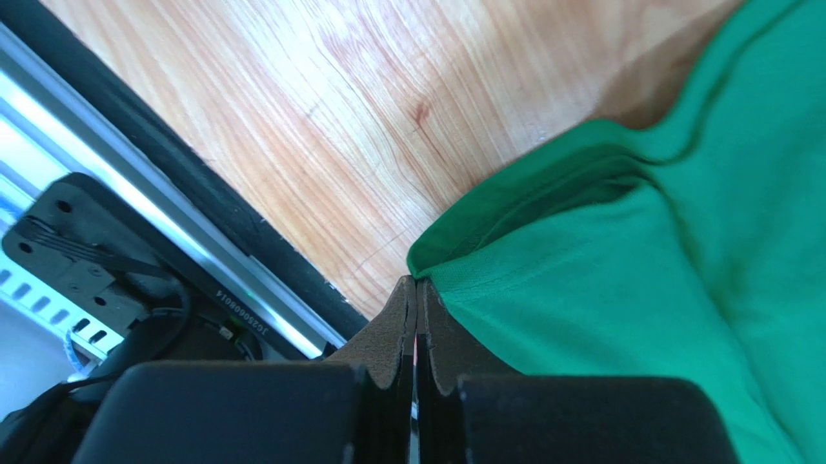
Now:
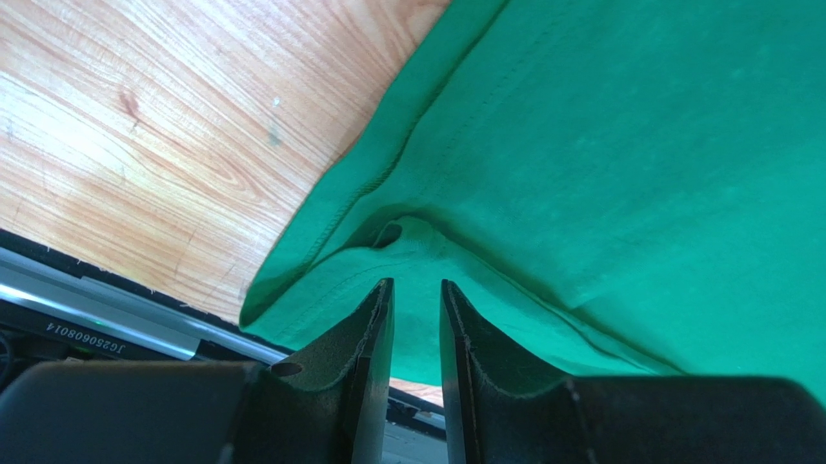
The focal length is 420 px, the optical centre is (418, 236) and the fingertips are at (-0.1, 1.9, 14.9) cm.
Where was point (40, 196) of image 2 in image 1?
[292, 172]
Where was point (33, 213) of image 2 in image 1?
[274, 185]
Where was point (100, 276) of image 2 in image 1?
[273, 260]
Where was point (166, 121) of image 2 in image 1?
[442, 133]
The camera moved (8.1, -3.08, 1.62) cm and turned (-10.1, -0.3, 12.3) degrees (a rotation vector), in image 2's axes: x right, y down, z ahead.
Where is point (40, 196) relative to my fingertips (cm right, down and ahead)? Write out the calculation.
Match in image 1: (292, 172)
Lens distortion: small
Without the rotation = (292, 172) rotated by (10.1, 0.3, -12.3) degrees = (270, 124)
Disparity in x = 270 - 40 = 230 px
Pixels from centre = 270 - 418 = -148 px
Depth = (focal length * move right - pixels from centre * move ahead) / disparity = (420 * 8.1 - (-148) * 1.62) / 230 = (3402 - (-239.76)) / 230 = 3641.76 / 230 = 15.8 cm
Right of the camera: about -14.4 cm
Down from the camera: about -1.5 cm
Offset = (right, down, depth) - fingertips = (-14.4, -1.5, 15.8) - (-0.1, 1.9, 14.9) = (-14.3, -3.4, 0.9) cm
If I closed now, would that point be between the fingertips? no
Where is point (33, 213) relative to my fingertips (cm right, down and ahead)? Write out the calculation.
Match in image 1: (274, 185)
Lens distortion: small
Without the rotation = (274, 185) rotated by (10.1, 0.3, -12.3) degrees = (256, 141)
Disparity in x = 256 - 33 = 223 px
Pixels from centre = 256 - 418 = -162 px
Depth = (focal length * move right - pixels from centre * move ahead) / disparity = (420 * 8.1 - (-162) * 1.62) / 223 = (3402 - (-262.44)) / 223 = 3664.44 / 223 = 16.4 cm
Right of the camera: about -15.3 cm
Down from the camera: about -0.9 cm
Offset = (right, down, depth) - fingertips = (-15.3, -0.9, 16.4) - (-0.1, 1.9, 14.9) = (-15.2, -2.8, 1.5) cm
If I closed now, would that point be between the fingertips? no
